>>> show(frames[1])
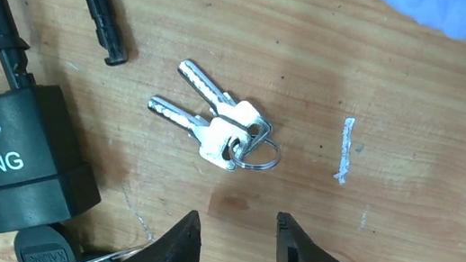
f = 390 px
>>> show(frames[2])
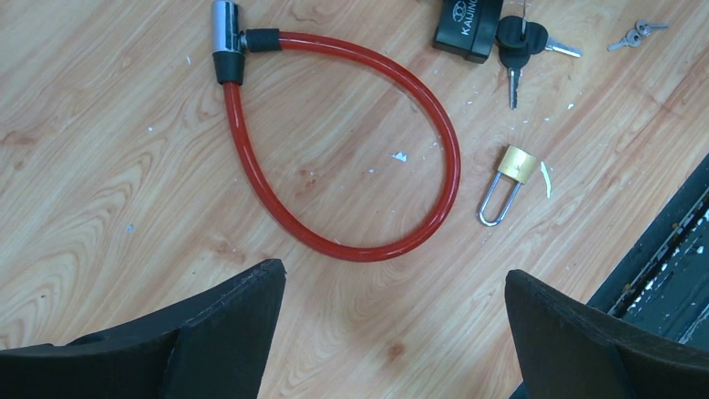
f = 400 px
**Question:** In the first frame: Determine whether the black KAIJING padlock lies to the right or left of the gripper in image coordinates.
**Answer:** left

